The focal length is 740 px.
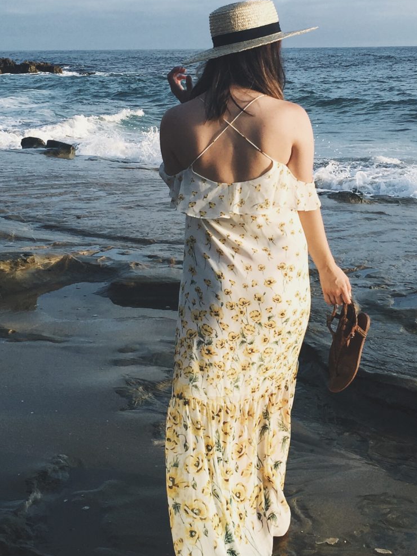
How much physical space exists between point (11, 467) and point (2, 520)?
44cm

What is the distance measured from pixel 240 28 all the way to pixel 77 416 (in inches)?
95.3

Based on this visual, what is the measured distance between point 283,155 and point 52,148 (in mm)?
15684

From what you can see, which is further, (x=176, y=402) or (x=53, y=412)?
(x=53, y=412)

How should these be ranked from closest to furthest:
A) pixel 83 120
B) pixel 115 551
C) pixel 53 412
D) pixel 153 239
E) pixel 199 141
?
pixel 199 141 → pixel 115 551 → pixel 53 412 → pixel 153 239 → pixel 83 120

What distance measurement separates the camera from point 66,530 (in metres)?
3.23

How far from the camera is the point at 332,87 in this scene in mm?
37265

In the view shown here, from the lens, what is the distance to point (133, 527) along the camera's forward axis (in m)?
3.29

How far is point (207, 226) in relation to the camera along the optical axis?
269cm

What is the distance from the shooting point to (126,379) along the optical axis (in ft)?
15.3

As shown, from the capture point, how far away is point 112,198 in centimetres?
1078

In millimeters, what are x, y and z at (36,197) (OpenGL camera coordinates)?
(-2453, 1171, -10729)

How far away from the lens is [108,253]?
7386 mm

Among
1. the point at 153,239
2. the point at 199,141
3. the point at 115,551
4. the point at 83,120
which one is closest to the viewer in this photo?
the point at 199,141

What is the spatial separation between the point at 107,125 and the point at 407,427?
22358mm

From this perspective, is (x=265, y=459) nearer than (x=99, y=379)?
Yes

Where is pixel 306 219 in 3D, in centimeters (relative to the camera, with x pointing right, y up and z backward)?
(38, 23, -285)

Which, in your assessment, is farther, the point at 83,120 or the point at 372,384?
the point at 83,120

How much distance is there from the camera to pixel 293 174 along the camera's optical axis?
2.72 meters

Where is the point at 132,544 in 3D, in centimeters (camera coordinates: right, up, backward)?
(-30, -106, -319)

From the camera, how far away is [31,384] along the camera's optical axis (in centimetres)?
454

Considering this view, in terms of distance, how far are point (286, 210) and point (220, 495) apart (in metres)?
1.08

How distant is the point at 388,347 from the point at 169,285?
1959 millimetres
